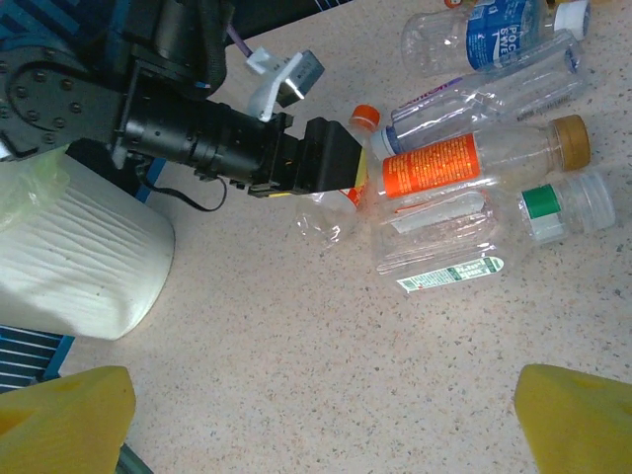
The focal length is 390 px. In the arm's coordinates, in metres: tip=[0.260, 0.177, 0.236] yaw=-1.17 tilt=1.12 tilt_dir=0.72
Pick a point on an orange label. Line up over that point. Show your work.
Orange label: at (448, 162)
Going straight down, the gripper lands at: (511, 444)
Gap right in the picture ≈ 0.014 m (measured parallel to the ground, though from here the point appears left of the landing spot)
Gap up in the picture ≈ 0.192 m
Picture right, in the arm's axes = (cos(yaw), sin(yaw)) = (cos(-1.17), sin(-1.17)) = (0.390, -0.921)
Picture up, in the arm's axes = (-sin(yaw), cos(yaw)) = (0.921, 0.390)
Move = gap right · picture right + gap up · picture up = 0.014 · (0.390, -0.921) + 0.192 · (0.921, 0.390) = (0.182, 0.062) m
Target = tip + move = (0.260, 0.177) + (0.182, 0.062) = (0.442, 0.239) m
Length of the move = √(0.182² + 0.062²) = 0.192 m
Lined up to begin with (within 0.02 m)? 0.192 ≥ 0.02, so no
